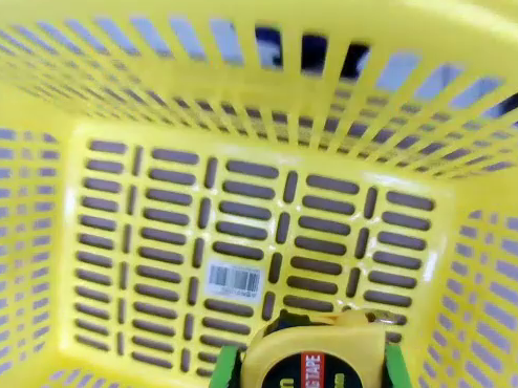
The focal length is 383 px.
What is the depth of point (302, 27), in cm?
8.2
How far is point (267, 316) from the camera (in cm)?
26.2
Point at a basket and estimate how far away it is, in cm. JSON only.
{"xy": [159, 227], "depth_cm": 24.8}
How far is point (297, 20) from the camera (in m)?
0.079
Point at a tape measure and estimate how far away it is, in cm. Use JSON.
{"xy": [308, 375], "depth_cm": 12.5}
